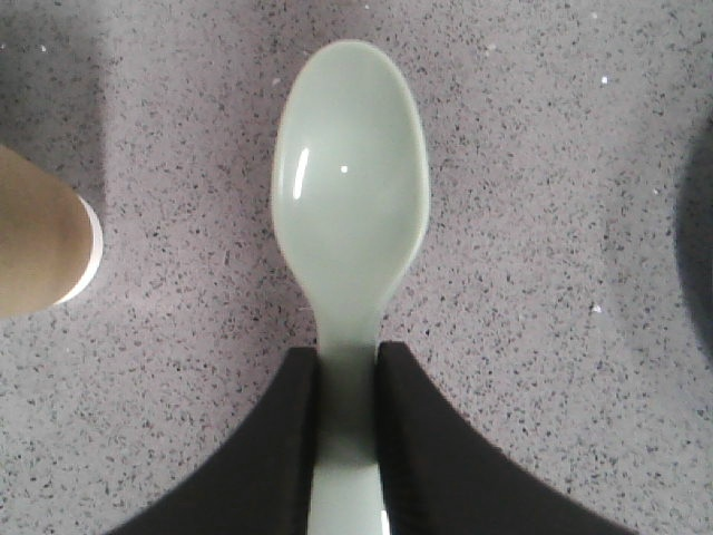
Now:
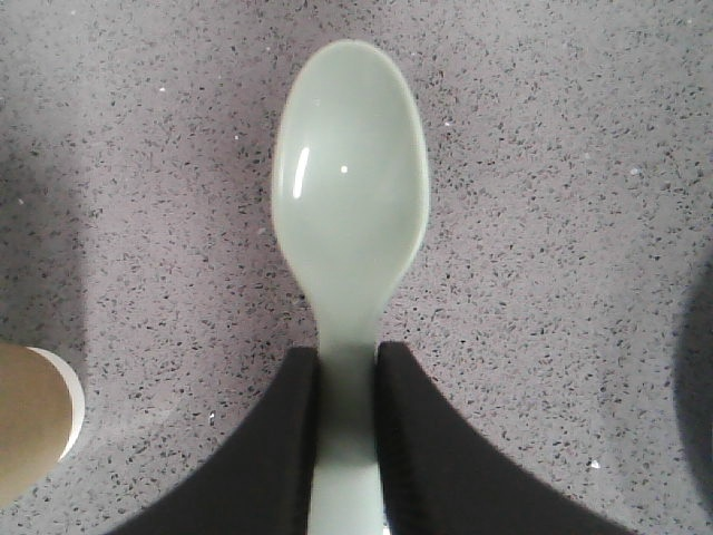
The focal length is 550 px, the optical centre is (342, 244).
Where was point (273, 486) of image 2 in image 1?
on the gripper
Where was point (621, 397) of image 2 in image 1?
[623, 242]
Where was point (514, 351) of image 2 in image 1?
[520, 197]
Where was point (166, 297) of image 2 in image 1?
[183, 140]
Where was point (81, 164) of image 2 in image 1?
[103, 12]
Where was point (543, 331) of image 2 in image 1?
[548, 179]
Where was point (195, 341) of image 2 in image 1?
[211, 182]
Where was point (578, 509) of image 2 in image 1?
on the gripper
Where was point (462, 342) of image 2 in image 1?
[470, 188]
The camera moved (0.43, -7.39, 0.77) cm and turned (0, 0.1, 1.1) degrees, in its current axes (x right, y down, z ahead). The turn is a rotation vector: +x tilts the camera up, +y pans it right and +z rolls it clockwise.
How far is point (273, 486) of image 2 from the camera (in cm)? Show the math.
In image 1: it moves with the camera, so can't triangulate
Estimated depth ≈ 6.8 cm
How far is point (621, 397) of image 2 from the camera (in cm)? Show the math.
In image 1: (623, 242)
Lens distortion: small
Without the rotation = (623, 242) rotated by (0, -0.1, -1.1) degrees = (622, 237)
Parallax in y = 237 − 397 = -160 px
Pixels from centre = 237 − 244 = -7 px
Depth = (focal length × move down − pixels from centre × move ahead) ÷ parallax = (550 × (-7.39) − (-7) × 0.77) ÷ (-160) = (-4064.5 − (-5.39)) ÷ (-160) = -4059.11 ÷ (-160) = 25.4 cm
